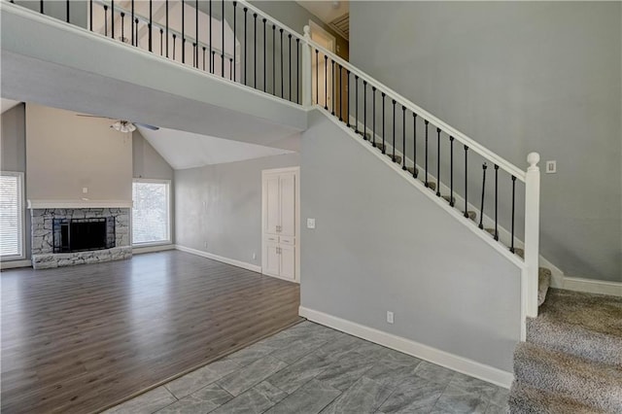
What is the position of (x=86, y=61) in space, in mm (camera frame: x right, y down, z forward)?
(-1560, -1008, 2059)

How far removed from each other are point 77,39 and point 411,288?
11.2 feet

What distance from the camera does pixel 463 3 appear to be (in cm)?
373

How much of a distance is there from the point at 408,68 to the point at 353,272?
297cm

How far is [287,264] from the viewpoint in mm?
6078

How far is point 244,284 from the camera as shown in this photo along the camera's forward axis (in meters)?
5.78

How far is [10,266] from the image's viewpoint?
6895 mm

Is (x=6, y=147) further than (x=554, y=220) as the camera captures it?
Yes

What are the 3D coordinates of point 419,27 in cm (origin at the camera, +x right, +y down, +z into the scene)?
(149, -247, 409)

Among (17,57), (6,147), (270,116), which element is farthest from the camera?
(6,147)

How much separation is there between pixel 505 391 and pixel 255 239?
536 centimetres

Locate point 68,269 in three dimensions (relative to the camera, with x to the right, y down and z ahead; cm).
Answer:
(-566, 146, 693)

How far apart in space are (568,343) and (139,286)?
6164 millimetres

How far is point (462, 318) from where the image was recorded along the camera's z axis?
2.70 meters

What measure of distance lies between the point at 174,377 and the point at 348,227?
7.40ft

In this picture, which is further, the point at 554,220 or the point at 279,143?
the point at 279,143

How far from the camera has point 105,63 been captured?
84.1 inches

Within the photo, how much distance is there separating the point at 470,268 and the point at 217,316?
10.7ft

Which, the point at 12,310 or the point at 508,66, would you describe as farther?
the point at 12,310

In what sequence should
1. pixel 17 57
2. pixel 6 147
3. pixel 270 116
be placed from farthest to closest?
1. pixel 6 147
2. pixel 270 116
3. pixel 17 57

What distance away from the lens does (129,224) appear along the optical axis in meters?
8.52

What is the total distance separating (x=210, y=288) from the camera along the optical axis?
5500 mm

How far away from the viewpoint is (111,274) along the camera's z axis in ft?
21.2
